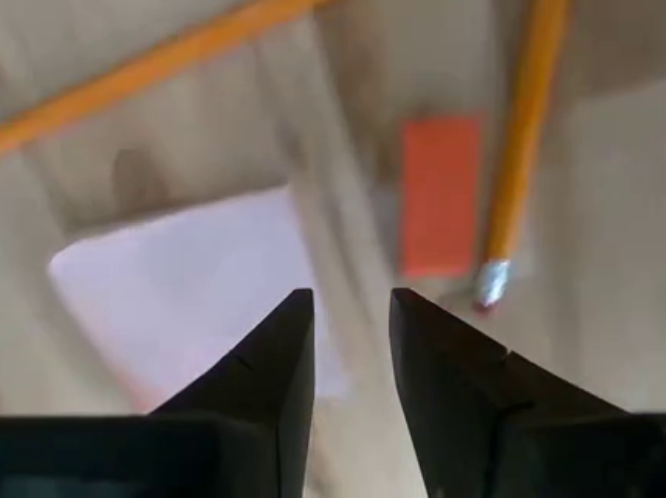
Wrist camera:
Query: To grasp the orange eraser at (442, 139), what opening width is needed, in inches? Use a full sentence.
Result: A gripper closing on the orange eraser at (442, 139) needs an opening of about 0.8 in.
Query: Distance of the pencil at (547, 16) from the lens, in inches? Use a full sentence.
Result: The distance from the camera to the pencil at (547, 16) is 4.8 in.
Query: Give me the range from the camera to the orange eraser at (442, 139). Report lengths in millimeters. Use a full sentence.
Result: Looking through the camera, the orange eraser at (442, 139) is about 139 mm away.
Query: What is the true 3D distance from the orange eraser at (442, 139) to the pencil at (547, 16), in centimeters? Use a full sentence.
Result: A straight line from the orange eraser at (442, 139) to the pencil at (547, 16) would be 3.9 cm long.
